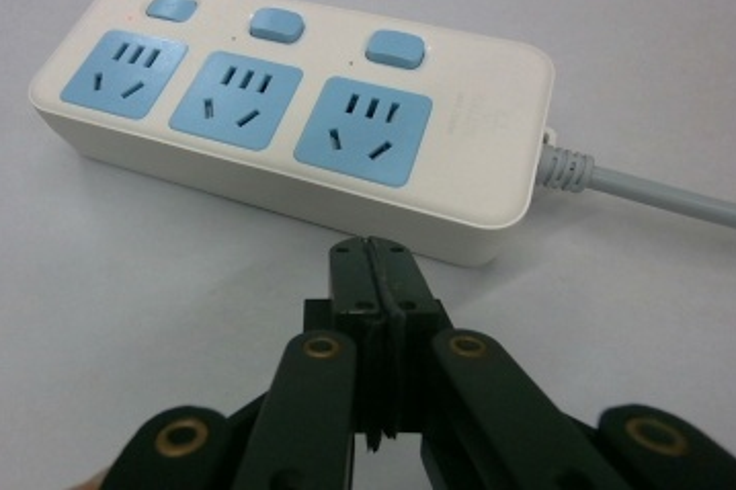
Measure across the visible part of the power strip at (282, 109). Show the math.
Actual size ≈ 16.5 cm
Endpoints: (49, 60), (535, 163)
Size in the image = sqrt((535 - 49)^2 + (163 - 60)^2) = 497 px
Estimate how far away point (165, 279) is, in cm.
15.0
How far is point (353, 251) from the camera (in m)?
0.11
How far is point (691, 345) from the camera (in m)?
0.13
